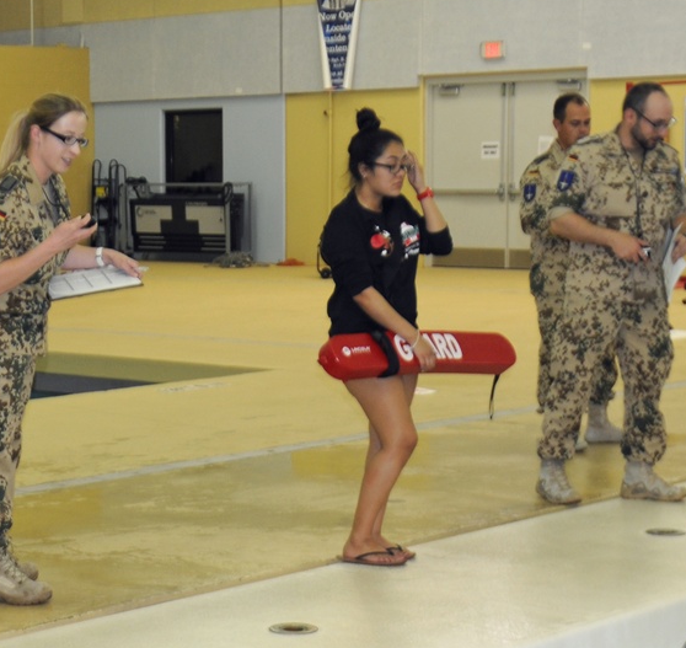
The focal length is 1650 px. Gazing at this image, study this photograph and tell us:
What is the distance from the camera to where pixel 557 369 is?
6.19 meters

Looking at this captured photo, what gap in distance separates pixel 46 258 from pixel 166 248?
1993 centimetres

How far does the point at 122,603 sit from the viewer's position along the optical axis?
4908 millimetres

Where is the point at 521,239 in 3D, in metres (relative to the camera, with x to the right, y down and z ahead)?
(2.35, -1.11, 21.64)

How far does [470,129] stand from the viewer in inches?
859

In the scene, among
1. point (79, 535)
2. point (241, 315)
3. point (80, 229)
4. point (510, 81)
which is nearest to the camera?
point (80, 229)

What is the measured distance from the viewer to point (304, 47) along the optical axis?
23189mm

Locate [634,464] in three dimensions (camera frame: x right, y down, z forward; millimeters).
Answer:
(1136, 545, 6374)

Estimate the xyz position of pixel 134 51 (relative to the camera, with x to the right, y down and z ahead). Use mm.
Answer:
(-3145, -4118, 25126)

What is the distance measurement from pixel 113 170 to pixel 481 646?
2129 cm

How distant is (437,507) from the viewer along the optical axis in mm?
6371

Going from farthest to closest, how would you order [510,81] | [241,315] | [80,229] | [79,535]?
[510,81], [241,315], [79,535], [80,229]

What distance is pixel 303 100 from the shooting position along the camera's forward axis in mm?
23414

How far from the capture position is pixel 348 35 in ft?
74.4

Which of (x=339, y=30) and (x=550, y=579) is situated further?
(x=339, y=30)

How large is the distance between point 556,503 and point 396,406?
1.48 metres

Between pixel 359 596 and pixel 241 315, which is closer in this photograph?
pixel 359 596

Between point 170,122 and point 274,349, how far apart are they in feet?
43.9

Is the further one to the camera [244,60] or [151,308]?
[244,60]

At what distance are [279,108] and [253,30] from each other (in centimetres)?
118

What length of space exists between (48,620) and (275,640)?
2.34ft

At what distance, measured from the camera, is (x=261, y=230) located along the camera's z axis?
24079 mm

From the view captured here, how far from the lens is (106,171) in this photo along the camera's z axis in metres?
25.6
